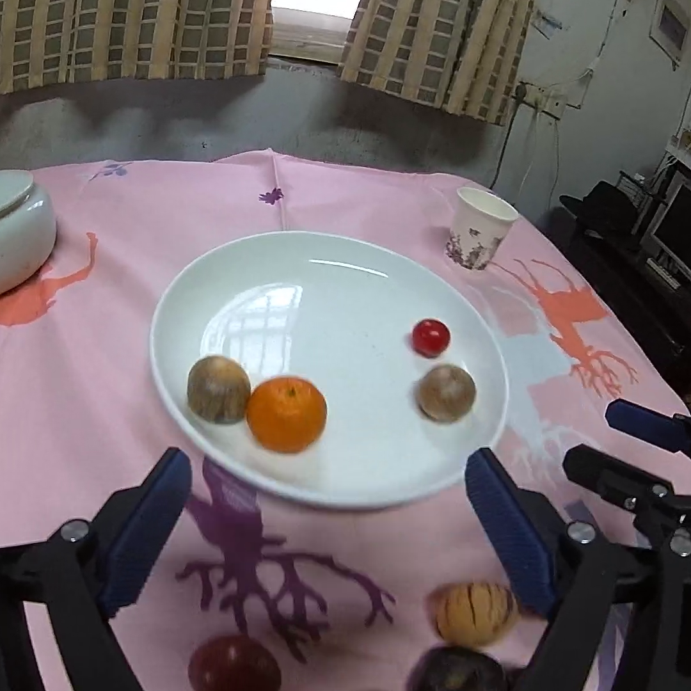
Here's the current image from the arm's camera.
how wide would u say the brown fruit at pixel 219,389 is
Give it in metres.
0.037
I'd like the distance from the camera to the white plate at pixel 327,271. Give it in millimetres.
346
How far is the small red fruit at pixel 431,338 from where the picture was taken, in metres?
0.294
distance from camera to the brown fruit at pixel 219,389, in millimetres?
214
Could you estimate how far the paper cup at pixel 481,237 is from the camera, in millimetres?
379
